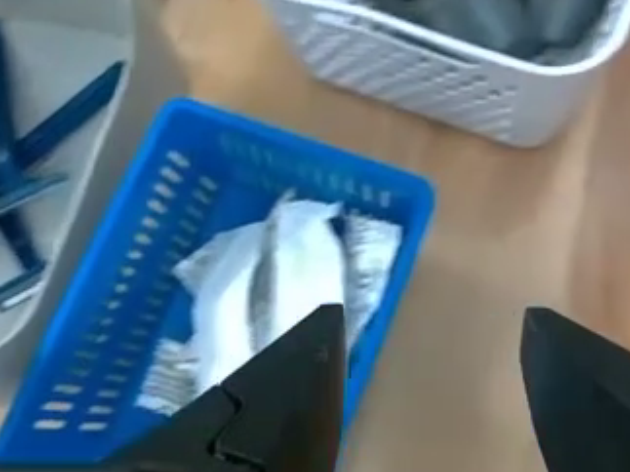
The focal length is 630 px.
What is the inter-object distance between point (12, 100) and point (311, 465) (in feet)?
1.014

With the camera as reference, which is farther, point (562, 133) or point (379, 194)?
point (562, 133)

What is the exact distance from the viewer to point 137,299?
26.8 centimetres

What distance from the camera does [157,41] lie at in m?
0.276

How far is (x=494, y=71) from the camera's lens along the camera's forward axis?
203 mm

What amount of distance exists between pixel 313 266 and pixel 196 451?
0.186 m

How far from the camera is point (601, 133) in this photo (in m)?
0.269

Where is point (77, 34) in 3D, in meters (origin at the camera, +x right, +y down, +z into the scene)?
(-0.120, -0.103, 0.334)

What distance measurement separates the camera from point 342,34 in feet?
0.766

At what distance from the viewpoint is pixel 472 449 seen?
0.814 ft

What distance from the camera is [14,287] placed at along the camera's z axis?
0.285 meters

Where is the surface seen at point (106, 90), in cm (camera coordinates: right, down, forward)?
(-9.9, -7.0, 31.3)

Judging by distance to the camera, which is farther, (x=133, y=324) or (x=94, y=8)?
(x=94, y=8)

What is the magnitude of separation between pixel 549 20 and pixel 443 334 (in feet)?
0.467

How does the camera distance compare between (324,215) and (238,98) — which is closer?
(324,215)

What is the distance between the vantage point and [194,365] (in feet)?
0.847

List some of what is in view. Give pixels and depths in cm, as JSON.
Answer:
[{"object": "blue tray", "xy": [121, 340], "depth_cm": 26.8}]

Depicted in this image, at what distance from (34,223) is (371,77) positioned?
0.172 meters
